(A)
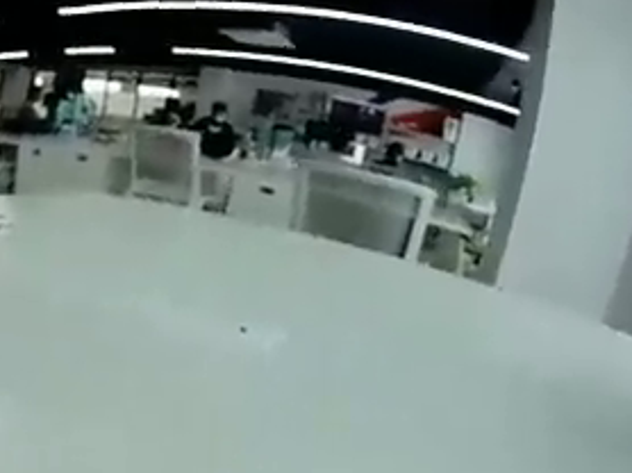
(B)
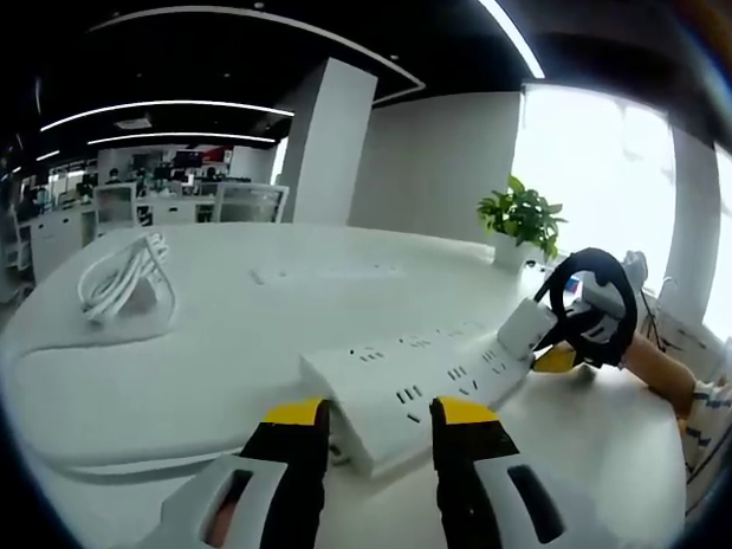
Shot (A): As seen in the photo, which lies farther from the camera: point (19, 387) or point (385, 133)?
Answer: Point (385, 133)
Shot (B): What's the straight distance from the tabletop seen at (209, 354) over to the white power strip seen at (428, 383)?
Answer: 16.5 cm
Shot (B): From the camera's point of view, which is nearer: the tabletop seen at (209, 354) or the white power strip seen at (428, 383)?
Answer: The white power strip
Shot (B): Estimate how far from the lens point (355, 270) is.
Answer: 46.2 cm
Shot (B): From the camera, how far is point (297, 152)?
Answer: 248.4 cm
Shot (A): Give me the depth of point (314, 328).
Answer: 49.0 cm
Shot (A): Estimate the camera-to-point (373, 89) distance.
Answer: 529.8 cm
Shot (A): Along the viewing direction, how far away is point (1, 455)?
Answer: 19.7 cm
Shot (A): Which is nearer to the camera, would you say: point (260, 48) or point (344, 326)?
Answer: Point (344, 326)
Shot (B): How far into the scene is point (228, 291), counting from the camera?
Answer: 27.7 cm
